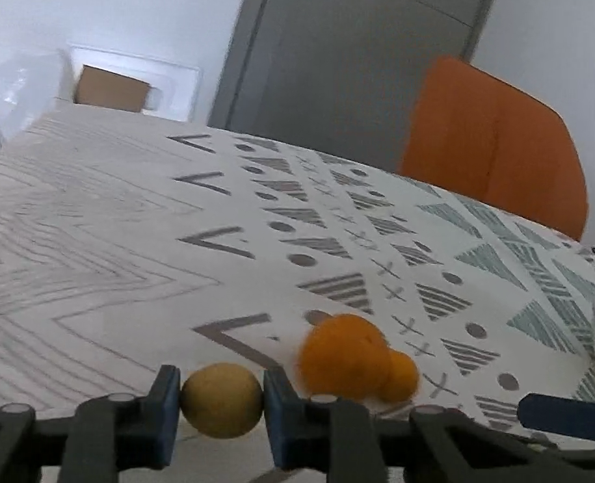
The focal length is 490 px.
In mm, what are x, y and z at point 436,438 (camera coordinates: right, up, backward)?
(28, -38, -87)

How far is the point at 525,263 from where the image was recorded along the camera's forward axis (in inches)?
18.18

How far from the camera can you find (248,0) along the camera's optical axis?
1475 mm

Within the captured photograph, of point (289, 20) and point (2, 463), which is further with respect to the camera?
point (289, 20)

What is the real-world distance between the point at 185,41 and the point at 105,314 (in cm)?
151.5

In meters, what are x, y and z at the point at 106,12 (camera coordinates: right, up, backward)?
(-0.607, 0.776, -1.395)

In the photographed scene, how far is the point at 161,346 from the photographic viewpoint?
8.08 inches

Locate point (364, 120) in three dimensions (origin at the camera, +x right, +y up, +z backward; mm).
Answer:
(260, 454, -1783)

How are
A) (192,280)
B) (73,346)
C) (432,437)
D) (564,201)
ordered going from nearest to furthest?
1. (432,437)
2. (73,346)
3. (192,280)
4. (564,201)

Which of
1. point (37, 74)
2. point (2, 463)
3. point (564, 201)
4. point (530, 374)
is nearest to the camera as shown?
point (2, 463)

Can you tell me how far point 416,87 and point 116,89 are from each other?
3.595 ft

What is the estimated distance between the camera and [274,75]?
5.352 feet

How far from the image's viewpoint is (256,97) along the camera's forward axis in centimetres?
165.8

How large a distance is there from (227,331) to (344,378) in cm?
6.3

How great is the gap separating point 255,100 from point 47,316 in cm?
156.4

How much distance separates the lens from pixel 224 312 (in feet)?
0.788

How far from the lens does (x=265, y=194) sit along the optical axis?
379 mm

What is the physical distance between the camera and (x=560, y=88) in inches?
50.49

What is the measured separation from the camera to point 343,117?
5.765ft

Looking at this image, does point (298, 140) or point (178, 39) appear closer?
point (178, 39)

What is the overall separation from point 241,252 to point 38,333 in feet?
0.450

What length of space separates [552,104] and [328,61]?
0.785m
